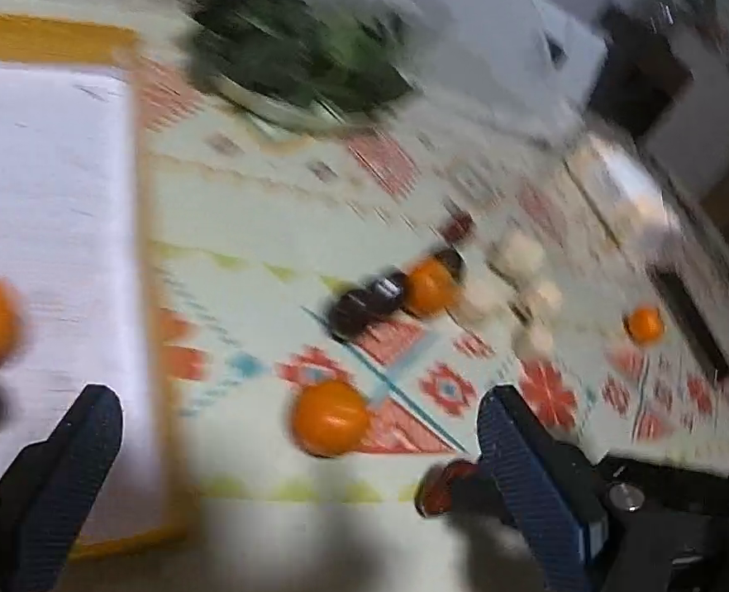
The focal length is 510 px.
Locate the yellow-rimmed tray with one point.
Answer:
[141,154]

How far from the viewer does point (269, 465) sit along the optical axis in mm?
204

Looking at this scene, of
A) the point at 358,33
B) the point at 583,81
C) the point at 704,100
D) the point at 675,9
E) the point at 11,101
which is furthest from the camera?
the point at 704,100

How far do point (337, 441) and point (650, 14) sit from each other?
1922 mm

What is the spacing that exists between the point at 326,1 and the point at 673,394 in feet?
1.656

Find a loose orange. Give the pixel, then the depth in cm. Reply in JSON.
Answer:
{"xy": [332, 418], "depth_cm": 20.2}

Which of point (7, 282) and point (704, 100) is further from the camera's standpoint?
point (704, 100)

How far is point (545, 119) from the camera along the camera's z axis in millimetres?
548

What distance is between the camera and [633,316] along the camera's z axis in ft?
1.350

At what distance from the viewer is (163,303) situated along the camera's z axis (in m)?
0.226

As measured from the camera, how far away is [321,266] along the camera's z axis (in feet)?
0.951

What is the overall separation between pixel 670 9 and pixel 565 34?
2.688 ft

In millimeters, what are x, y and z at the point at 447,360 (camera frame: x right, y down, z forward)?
(48, 37, 291)

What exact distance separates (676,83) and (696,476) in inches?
69.75

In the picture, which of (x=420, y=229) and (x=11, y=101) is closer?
(x=11, y=101)

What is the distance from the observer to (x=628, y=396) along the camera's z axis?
36.0 cm

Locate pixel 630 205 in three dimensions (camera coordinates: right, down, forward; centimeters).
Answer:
(29.6, -9.2, 50.0)

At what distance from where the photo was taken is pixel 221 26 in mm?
341

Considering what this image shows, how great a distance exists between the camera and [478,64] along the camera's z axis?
0.527 metres
